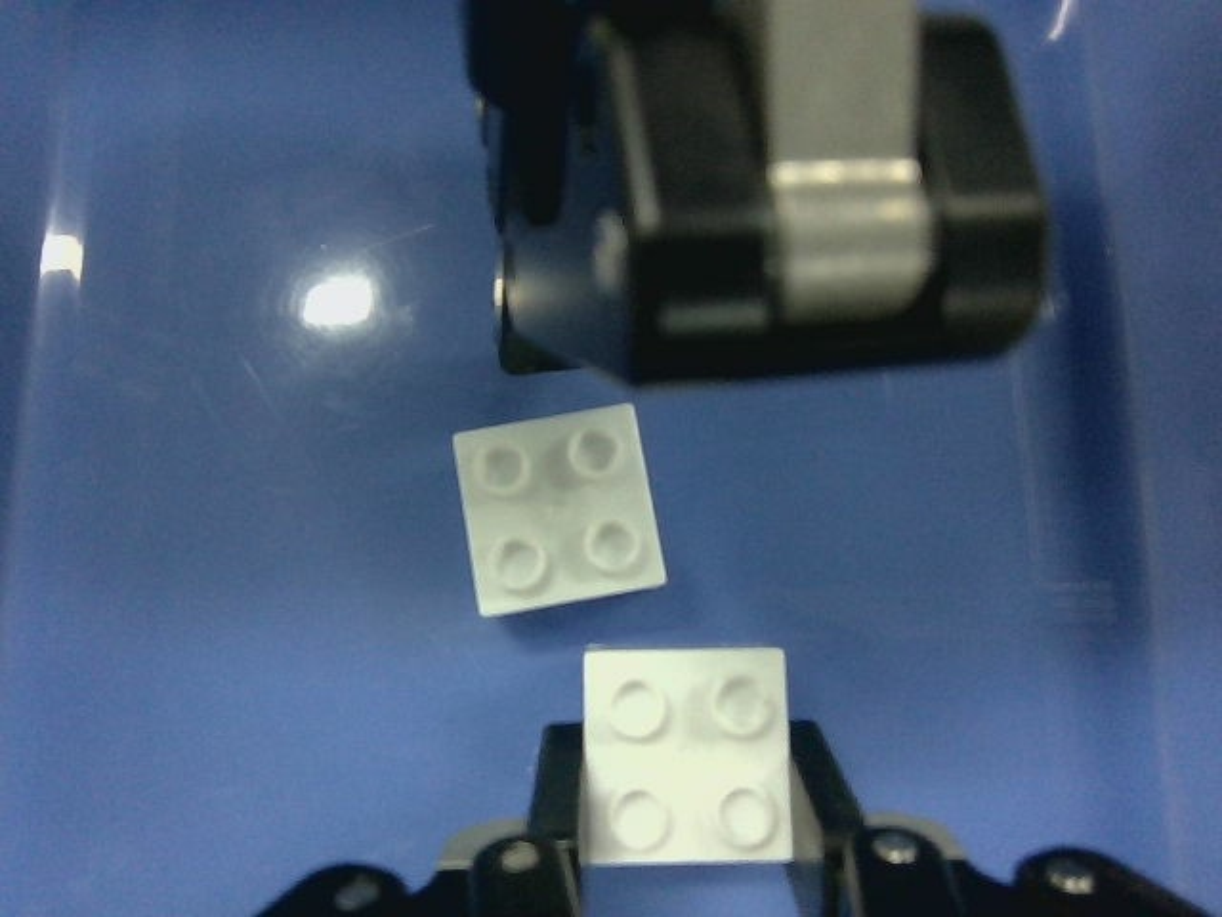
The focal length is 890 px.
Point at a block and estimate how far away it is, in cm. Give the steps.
Position in the image: (558, 505)
Endpoints: (466, 526), (650, 493)
Size in pixels = √((650 - 466)² + (526 - 493)²) = 187 px
Real size ≈ 3.2 cm
Distance from the camera = focal length × real size / size in pixels = 890 × 3.2 / 187 = 15.2 cm
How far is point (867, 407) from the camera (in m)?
0.174
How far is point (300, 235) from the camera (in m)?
0.180
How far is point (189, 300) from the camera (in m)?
0.178
